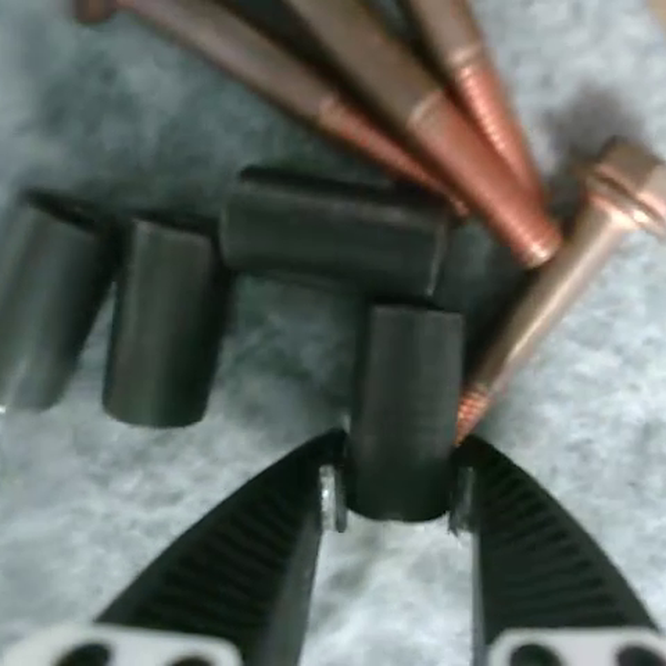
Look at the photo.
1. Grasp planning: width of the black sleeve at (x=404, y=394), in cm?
Approximately 1.6 cm.
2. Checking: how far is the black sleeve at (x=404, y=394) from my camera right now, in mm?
Looks like 96 mm.
